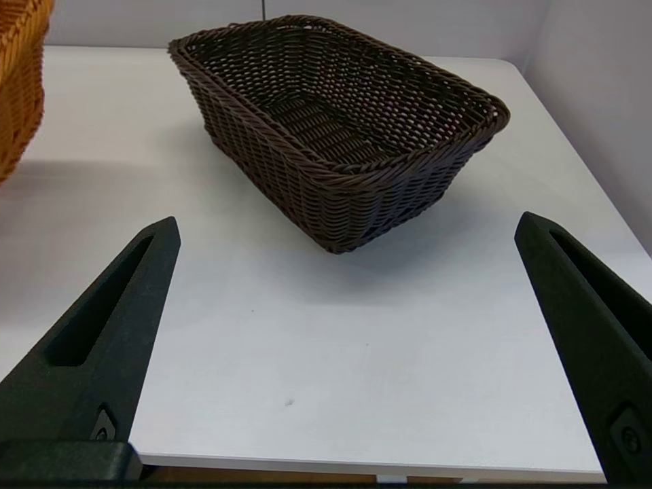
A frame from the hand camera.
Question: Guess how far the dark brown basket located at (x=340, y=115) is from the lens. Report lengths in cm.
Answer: 50.2 centimetres

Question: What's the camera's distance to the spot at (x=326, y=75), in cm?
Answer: 51.5 centimetres

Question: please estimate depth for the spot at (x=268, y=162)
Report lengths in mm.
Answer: 344 millimetres

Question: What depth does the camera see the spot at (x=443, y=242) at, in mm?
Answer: 364 millimetres

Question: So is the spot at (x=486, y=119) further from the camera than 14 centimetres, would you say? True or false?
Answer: true

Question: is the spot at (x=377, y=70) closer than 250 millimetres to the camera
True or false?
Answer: false

